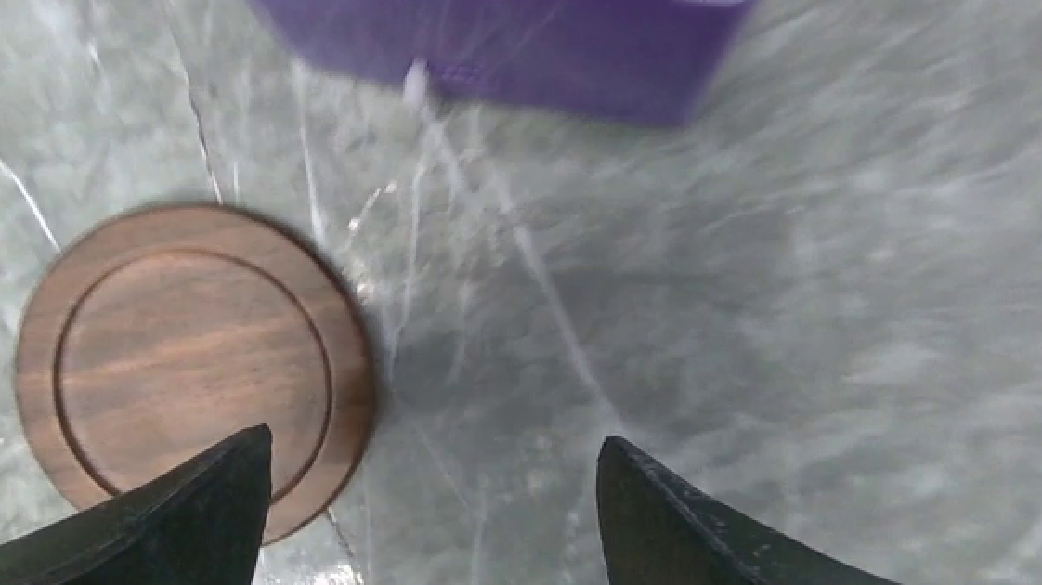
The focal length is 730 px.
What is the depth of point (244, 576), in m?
0.13
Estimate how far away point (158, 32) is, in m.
0.17
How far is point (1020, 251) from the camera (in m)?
0.19
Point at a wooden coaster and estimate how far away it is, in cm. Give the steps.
Location: (190, 324)
Edge pixels: (21, 334), (374, 397)
Size in the image = √((374 - 21)² + (397 - 334)²) = 359 px
Physical size ≈ 8.9 cm
Distance from the camera = focal length × physical size / size in the image = 730 × 8.9 / 359 = 18.1 cm
